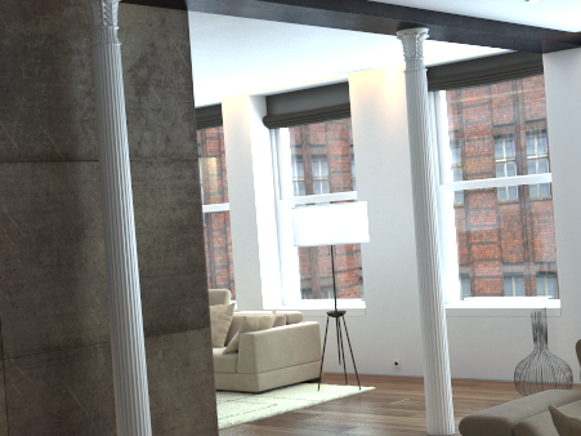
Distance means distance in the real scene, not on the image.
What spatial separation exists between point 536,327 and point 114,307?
181 inches

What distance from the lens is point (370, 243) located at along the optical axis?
11.5 m

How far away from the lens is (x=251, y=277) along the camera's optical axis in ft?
41.0

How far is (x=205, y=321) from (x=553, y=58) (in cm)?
479

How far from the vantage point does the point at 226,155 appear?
12664 millimetres

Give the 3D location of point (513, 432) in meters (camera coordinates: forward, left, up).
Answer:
(4.90, -0.93, -0.91)

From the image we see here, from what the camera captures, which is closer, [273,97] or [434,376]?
[434,376]

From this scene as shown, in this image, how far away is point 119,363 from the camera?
597cm

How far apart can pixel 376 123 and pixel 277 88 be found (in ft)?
4.36

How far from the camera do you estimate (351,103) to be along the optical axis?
11562mm

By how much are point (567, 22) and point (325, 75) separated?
2.74 meters

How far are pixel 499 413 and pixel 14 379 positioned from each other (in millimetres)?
2409

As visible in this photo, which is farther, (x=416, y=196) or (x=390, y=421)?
(x=390, y=421)

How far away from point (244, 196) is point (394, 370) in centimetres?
259

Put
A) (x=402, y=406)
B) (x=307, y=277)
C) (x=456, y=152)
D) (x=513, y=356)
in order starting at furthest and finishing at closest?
(x=307, y=277) → (x=456, y=152) → (x=513, y=356) → (x=402, y=406)

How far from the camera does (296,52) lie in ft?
31.5

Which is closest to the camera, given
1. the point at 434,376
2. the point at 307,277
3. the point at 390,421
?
the point at 434,376

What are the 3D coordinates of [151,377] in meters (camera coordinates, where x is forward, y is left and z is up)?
(6.47, 0.79, -0.91)

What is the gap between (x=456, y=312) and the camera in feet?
35.7

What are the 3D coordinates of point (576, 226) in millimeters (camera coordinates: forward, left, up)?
(10104, -2452, -76)

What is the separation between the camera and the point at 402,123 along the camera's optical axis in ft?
36.7

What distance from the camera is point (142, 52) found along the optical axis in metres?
6.56

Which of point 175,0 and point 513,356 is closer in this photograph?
point 175,0
